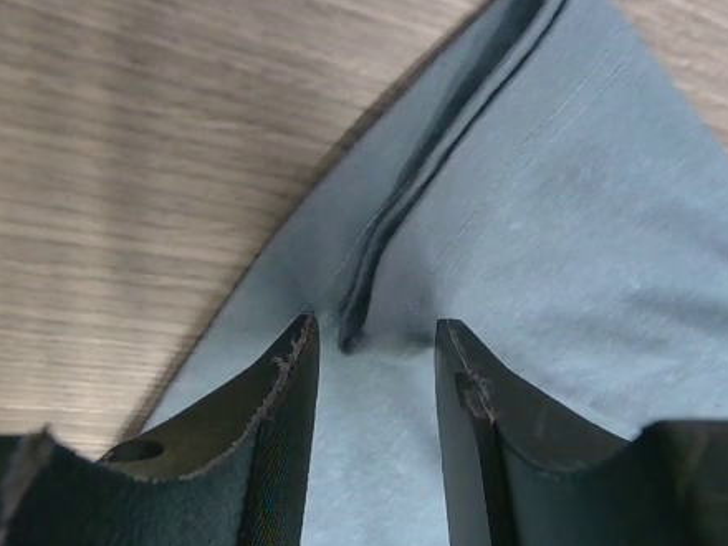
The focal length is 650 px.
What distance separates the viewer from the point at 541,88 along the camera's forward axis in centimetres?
13.7

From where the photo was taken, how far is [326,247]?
0.148 metres

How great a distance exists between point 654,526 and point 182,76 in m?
0.111

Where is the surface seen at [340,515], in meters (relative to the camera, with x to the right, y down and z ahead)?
(-0.007, 0.072, 0.196)

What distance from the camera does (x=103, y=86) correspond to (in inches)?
4.71

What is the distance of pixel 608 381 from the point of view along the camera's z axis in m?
0.189

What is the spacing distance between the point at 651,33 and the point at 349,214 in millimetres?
78

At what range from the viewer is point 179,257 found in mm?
141

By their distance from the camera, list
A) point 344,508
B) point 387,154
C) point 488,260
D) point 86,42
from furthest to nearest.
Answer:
1. point 344,508
2. point 488,260
3. point 387,154
4. point 86,42

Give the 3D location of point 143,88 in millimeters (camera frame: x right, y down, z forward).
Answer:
(-41, -34, 121)

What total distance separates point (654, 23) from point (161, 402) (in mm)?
144

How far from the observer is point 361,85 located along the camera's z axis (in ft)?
0.430

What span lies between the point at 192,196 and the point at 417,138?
0.159ft

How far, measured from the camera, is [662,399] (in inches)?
7.69

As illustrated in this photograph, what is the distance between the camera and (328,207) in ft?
0.469

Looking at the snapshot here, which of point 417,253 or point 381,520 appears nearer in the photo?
point 417,253

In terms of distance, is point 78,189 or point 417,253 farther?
point 417,253

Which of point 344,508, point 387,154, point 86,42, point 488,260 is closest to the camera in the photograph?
point 86,42

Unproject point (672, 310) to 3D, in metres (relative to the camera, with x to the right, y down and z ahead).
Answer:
(0.087, 0.011, 0.180)

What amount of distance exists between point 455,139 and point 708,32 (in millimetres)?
65

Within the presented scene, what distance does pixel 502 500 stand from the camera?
6.6 cm

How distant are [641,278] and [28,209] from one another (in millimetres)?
148
